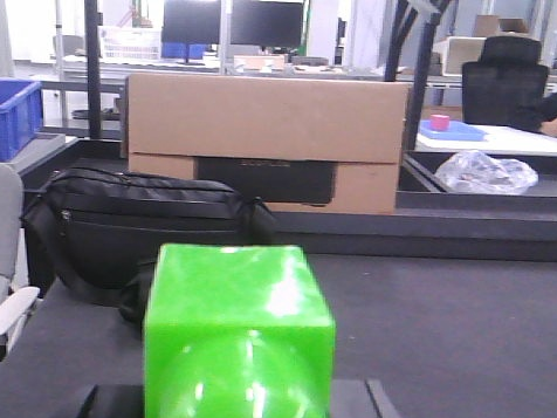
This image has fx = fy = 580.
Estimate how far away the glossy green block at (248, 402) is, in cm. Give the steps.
Real span ≈ 2.8 cm
Endpoints: (144, 402), (328, 403)
Span in the image = √((328 - 144)² + (403 - 402)²) = 184 px
Distance = focal length · real span / span in the image = 580 · 2.8 / 184 = 8.8 cm
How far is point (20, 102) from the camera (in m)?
1.642
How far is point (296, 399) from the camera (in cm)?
7.9
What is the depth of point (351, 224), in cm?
97.1
